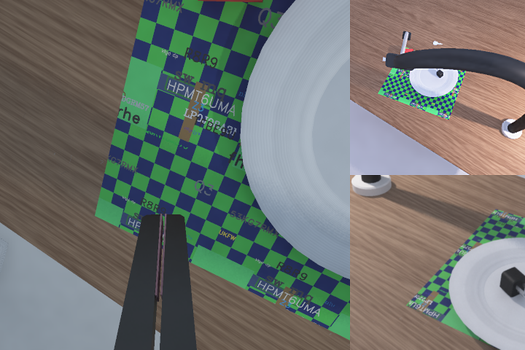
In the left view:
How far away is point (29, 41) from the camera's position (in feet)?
0.963

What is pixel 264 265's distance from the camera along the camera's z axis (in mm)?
283

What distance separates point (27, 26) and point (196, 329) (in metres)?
0.371

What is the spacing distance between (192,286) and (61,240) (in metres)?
0.173

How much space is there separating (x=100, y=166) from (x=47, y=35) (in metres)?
0.136

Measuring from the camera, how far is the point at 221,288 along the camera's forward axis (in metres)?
0.309

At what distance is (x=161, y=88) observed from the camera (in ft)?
0.861

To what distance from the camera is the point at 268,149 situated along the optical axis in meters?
0.235

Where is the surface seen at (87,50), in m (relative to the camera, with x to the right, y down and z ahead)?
(-0.081, -0.117, 0.275)

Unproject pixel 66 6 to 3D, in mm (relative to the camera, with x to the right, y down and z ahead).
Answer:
(-99, -154, 269)

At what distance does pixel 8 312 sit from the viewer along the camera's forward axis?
1.768m

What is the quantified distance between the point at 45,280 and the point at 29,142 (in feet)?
4.818

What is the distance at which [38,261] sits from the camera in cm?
153.6

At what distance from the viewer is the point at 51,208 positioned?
354mm

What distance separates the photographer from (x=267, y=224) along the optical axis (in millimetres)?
268

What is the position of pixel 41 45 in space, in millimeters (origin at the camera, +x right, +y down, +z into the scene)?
(-131, -128, 290)
